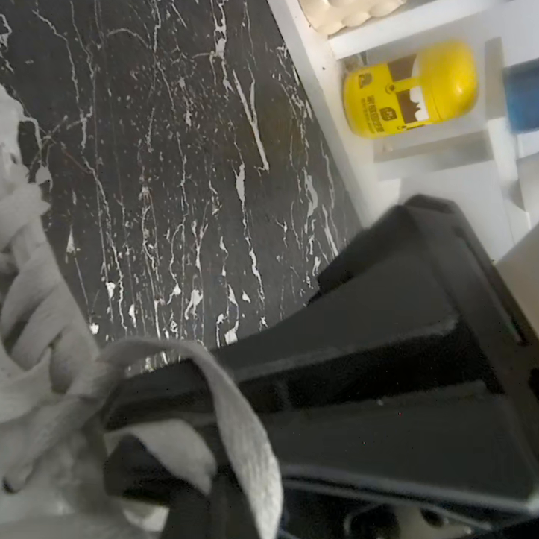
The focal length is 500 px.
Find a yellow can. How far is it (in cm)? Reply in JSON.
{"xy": [414, 91], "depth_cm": 48.7}
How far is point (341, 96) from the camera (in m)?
0.53
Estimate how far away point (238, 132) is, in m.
0.38
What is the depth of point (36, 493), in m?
0.10
